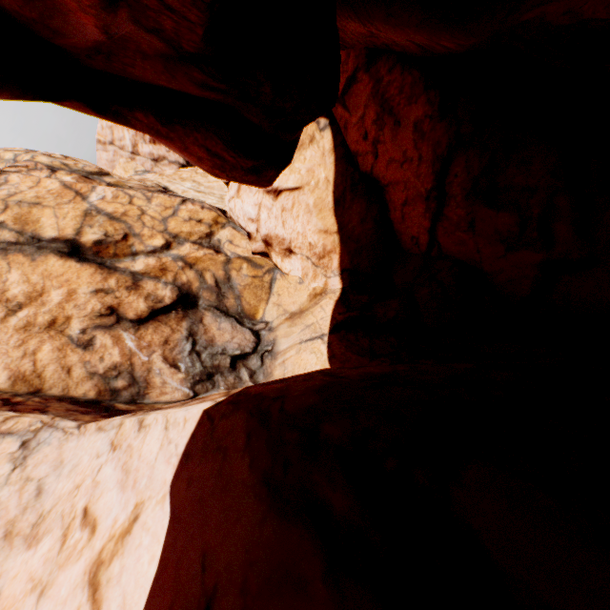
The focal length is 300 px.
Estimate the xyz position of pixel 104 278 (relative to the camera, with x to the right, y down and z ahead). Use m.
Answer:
(-8.90, -1.16, 13.53)

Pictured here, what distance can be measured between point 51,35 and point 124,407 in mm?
10992

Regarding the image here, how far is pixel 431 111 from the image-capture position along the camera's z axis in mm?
9484

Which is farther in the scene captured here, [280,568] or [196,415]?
[196,415]

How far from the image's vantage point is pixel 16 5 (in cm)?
229

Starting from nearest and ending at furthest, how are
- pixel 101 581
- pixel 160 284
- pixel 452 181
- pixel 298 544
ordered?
pixel 298 544 < pixel 101 581 < pixel 452 181 < pixel 160 284

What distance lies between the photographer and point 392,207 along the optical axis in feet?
40.6

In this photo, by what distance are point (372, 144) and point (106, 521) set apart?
13.1 m

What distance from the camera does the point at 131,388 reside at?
1198cm

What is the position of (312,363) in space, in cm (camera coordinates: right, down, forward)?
(28, 232, 1206)

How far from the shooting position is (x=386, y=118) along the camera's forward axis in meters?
10.7

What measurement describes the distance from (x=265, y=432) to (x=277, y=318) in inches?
435

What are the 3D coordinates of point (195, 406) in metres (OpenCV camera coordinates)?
(-2.12, 1.97, 5.93)

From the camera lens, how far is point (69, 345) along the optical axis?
39.0 feet

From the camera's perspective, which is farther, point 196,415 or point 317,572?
point 196,415

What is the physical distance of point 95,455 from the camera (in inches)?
258

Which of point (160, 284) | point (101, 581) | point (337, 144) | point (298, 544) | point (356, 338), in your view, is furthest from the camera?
point (160, 284)

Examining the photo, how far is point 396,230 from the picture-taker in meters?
12.7

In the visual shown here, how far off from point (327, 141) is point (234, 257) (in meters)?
7.09

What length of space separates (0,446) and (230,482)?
7.58m

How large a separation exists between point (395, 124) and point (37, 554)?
14.1m

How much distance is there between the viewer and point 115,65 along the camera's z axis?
3.54 m

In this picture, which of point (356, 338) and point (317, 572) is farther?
point (356, 338)
